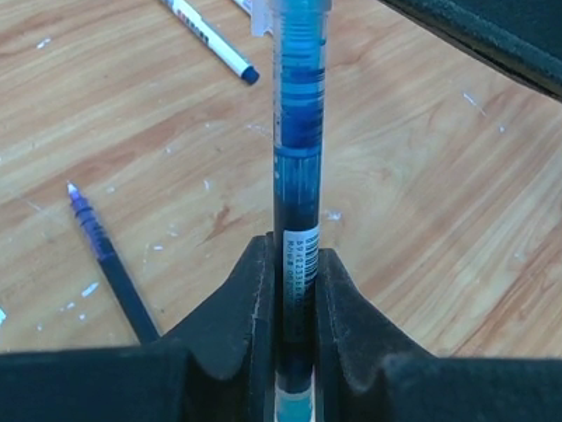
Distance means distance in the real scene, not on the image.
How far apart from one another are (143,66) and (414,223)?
0.618 feet

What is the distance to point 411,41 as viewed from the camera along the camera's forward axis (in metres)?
0.406

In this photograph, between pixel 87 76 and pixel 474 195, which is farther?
pixel 474 195

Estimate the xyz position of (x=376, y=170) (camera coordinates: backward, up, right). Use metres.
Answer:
(-0.341, 0.026, 0.060)

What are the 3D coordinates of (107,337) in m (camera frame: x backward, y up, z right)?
(-0.255, -0.057, -0.079)

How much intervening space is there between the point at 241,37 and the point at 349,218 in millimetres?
142

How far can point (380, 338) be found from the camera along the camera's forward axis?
0.280 ft

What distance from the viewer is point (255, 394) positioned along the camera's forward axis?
0.087 m

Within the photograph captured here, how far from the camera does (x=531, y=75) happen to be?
0.292 ft

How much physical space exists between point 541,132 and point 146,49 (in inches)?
11.37

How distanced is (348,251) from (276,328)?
19.1 centimetres

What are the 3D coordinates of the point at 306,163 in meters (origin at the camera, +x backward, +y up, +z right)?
(-0.106, 0.009, 0.005)

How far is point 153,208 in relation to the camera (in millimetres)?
289

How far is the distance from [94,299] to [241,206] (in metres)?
0.090

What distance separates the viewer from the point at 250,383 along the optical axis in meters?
0.078

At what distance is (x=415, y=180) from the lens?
34.6cm

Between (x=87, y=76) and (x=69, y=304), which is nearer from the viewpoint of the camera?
(x=69, y=304)

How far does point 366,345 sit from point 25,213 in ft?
0.765

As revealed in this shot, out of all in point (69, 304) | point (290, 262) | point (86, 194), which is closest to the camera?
point (290, 262)

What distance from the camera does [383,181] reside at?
1.112ft

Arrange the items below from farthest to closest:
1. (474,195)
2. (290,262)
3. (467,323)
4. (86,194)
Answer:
(474,195)
(467,323)
(86,194)
(290,262)

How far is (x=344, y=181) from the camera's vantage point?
13.02 inches

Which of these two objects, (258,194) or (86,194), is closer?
(86,194)
